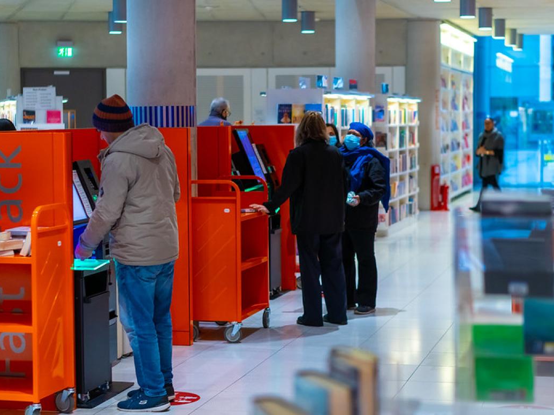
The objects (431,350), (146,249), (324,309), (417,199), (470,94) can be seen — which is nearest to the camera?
(146,249)

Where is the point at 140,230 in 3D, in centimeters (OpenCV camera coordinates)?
(-70, 12, 491)

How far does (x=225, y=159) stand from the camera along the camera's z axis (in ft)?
24.8

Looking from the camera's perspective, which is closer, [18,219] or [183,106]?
[18,219]

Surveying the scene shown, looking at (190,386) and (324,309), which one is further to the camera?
(324,309)

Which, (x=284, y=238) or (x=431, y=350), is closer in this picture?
(x=431, y=350)

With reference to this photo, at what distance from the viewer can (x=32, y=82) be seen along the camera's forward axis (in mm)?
18658

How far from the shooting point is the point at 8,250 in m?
4.78

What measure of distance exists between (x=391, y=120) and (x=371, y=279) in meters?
6.81

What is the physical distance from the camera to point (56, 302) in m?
4.95

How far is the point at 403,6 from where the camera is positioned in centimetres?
1606

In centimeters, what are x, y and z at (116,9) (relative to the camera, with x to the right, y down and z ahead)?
(-234, -288, 1404)

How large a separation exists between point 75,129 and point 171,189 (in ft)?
3.63

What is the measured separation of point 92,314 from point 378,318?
304 cm

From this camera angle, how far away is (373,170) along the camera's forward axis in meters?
7.64

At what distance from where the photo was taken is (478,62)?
25026mm

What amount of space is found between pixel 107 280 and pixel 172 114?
7.17ft

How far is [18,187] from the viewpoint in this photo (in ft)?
16.5

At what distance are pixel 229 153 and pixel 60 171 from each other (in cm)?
271

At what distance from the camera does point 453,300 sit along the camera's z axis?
8343 mm

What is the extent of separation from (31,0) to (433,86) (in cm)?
727

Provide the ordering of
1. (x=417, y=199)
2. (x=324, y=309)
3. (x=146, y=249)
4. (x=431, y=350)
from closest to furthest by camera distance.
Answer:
1. (x=146, y=249)
2. (x=431, y=350)
3. (x=324, y=309)
4. (x=417, y=199)

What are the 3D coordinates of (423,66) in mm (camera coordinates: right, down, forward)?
(2702, -2598, 17645)
